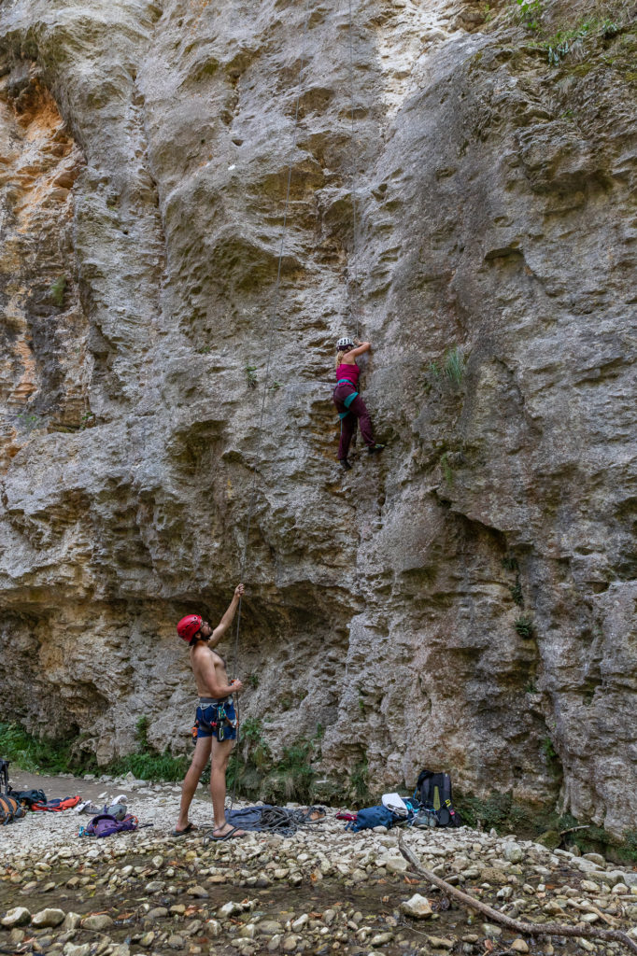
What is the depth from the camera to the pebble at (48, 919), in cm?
360.2
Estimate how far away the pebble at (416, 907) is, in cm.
338.9
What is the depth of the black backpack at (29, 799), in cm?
619.1
